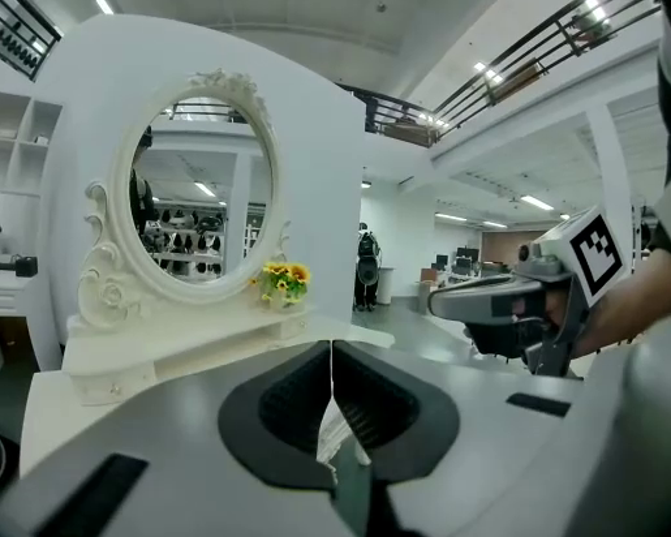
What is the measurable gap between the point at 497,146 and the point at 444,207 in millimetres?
3032

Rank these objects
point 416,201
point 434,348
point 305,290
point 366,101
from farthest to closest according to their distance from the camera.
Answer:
point 416,201
point 366,101
point 434,348
point 305,290

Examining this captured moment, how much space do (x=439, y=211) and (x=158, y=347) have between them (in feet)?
17.651

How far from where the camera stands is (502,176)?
2813 millimetres

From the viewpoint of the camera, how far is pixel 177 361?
1.177 ft

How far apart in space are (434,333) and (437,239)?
2.984 meters

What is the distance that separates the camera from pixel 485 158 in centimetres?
196.7

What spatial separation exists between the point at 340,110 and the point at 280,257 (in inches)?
36.54

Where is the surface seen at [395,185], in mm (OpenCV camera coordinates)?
(1313, -1778, 3940)

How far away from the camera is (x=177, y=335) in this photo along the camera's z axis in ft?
1.231

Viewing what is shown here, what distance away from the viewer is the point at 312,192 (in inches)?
33.48

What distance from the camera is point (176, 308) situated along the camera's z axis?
1.364ft

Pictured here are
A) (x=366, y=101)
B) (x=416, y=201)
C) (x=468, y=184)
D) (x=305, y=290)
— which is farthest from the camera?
(x=416, y=201)

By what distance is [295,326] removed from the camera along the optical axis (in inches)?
26.30

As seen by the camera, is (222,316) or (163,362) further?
(222,316)

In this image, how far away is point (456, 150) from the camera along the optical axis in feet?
7.393

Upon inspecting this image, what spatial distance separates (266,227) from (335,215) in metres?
0.415

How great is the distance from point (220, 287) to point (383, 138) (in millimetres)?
3014

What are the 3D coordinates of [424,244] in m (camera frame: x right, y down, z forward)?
(2.021, -0.524, 4.252)

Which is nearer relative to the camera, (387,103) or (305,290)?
(305,290)

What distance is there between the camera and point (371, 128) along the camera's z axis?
264.2 centimetres

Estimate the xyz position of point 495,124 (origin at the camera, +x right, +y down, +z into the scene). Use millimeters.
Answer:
(1870, -1596, 1541)
